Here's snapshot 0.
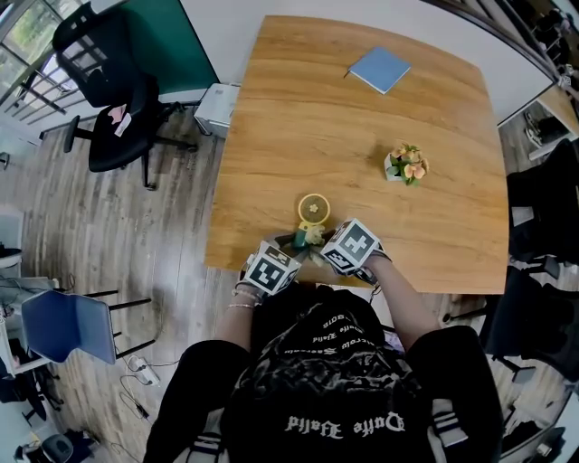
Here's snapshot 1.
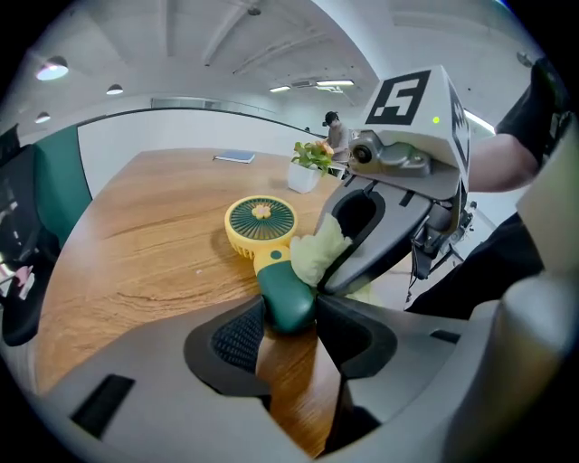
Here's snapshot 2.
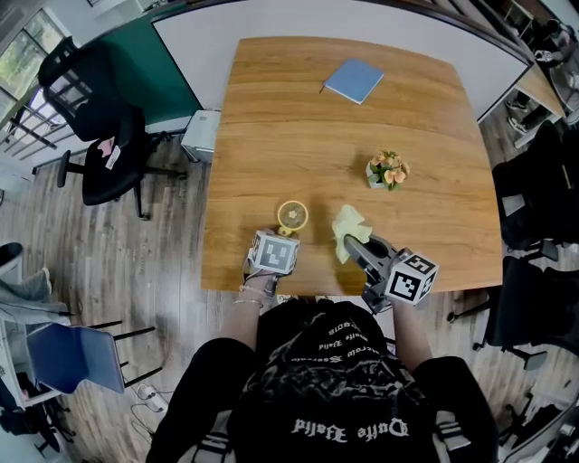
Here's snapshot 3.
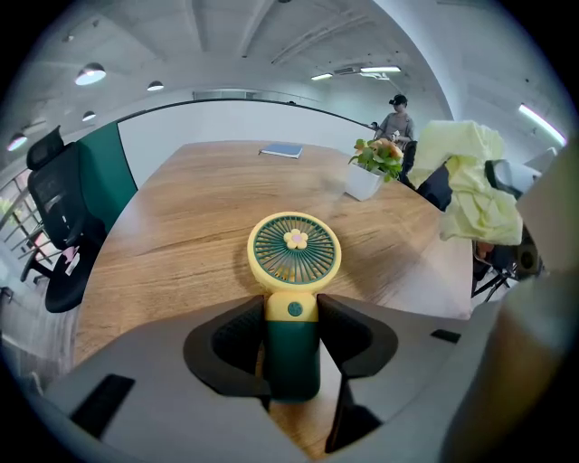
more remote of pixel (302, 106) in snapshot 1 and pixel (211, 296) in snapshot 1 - Pixel (302, 106) in snapshot 1.
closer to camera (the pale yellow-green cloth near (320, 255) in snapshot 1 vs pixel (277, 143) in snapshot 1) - The pale yellow-green cloth near (320, 255) in snapshot 1.
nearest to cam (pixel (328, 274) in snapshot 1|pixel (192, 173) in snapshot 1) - Pixel (328, 274) in snapshot 1.
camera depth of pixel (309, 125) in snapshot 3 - 0.74 metres.
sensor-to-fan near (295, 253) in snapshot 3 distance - 0.10 metres.
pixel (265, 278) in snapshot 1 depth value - 0.10 metres.
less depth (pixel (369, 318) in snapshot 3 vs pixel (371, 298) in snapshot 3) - Pixel (369, 318) in snapshot 3.
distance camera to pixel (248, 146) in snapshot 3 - 0.53 metres.
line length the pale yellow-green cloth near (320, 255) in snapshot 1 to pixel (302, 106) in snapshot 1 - 6.00 metres.
